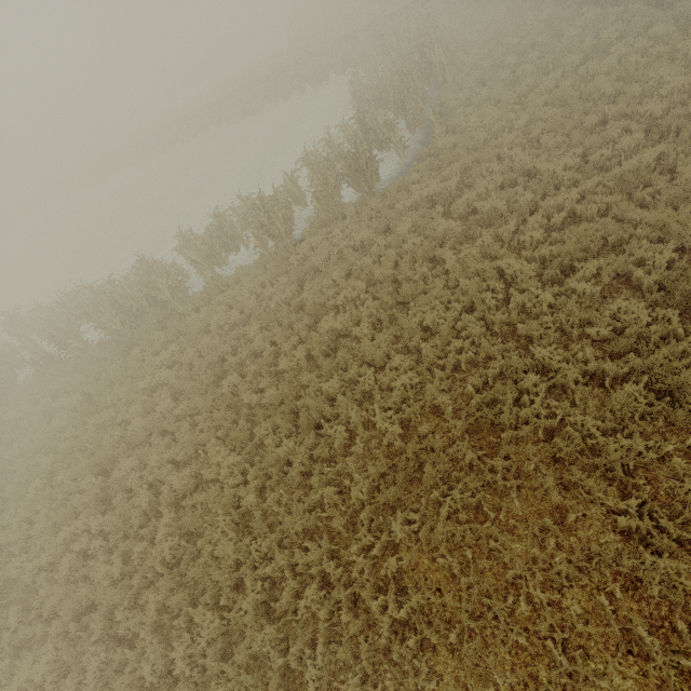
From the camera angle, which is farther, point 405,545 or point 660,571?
point 405,545

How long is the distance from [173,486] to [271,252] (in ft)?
28.7

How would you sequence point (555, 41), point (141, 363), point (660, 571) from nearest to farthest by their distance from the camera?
point (660, 571), point (141, 363), point (555, 41)

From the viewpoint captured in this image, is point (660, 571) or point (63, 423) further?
point (63, 423)

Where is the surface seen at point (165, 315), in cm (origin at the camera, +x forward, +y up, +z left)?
(1420, 122, 739)

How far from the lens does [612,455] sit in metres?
5.32

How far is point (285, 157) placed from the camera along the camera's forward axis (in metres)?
21.6

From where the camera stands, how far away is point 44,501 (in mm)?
10516

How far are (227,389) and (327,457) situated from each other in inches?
151

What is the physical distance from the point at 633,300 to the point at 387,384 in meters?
5.10

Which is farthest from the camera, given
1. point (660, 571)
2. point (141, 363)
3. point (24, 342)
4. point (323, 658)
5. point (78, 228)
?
point (78, 228)

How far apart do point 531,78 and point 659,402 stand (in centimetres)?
1344

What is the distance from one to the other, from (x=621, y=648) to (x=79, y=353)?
58.2 feet

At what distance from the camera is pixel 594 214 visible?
8578 mm

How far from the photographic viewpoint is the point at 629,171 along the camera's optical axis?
8.70 metres

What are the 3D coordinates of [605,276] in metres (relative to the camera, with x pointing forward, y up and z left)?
(7.39, 1.47, -5.55)

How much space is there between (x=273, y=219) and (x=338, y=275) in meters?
3.66

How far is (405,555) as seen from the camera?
20.3 feet

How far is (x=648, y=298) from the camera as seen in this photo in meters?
6.92

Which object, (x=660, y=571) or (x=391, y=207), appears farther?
(x=391, y=207)

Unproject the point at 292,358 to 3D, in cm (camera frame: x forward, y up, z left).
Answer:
(1002, -39, 155)

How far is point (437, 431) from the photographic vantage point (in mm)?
7246
